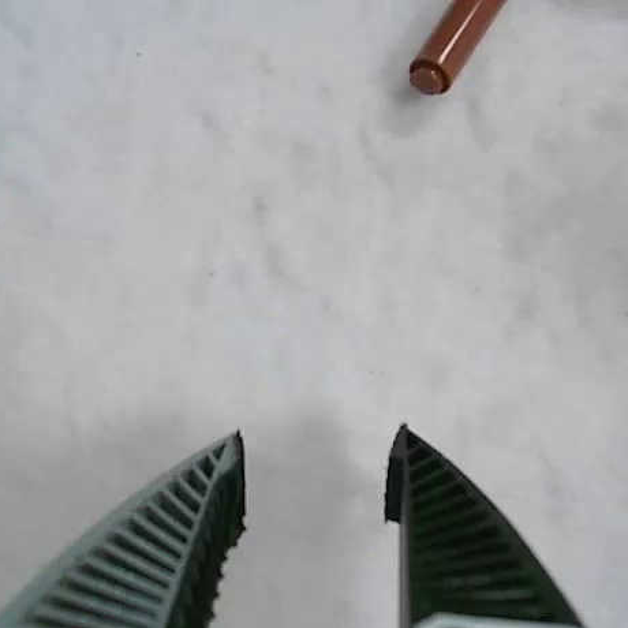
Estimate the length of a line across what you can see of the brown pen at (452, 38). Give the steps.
Actual size ≈ 1.1 cm
Opposite edges: (434, 27), (472, 52)
Apparent size = √((472 − 434)² + (52 − 27)²) = 45 px
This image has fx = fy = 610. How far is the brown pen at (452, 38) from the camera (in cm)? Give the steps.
Distance from the camera = focal length × actual size ÷ apparent size = 610 × 1.1 ÷ 45 = 14.9 cm
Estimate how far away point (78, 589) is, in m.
0.085
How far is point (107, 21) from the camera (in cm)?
17.4
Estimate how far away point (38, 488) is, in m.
0.146
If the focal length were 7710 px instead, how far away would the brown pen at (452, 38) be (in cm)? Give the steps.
Distance from the camera = focal length × actual size ÷ apparent size = 7710 × 1.1 ÷ 45 = 188.5 cm
